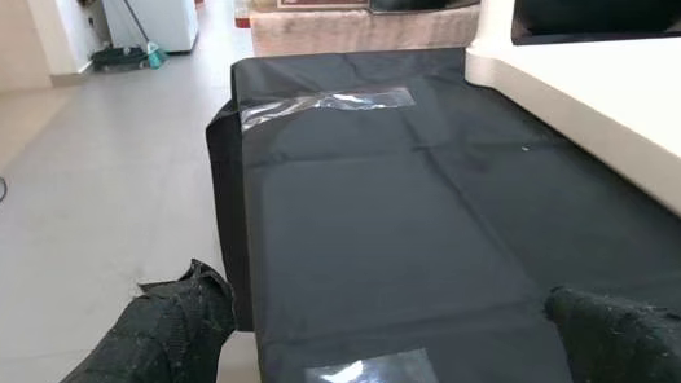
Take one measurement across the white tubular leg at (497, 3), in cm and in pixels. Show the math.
True size ≈ 3.5 cm
Edges: (481, 1), (514, 7)
Apparent size = √((514 - 481)² + (7 - 1)²) = 34 px
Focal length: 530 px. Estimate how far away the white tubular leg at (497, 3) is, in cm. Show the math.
Distance = focal length × true size / apparent size = 530 × 3.5 / 34 = 54.6 cm
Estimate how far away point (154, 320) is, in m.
0.08
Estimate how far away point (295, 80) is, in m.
0.56
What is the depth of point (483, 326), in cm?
23.3
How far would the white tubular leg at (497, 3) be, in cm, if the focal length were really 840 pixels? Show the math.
Distance = focal length × true size / apparent size = 840 × 3.5 / 34 = 86.5 cm
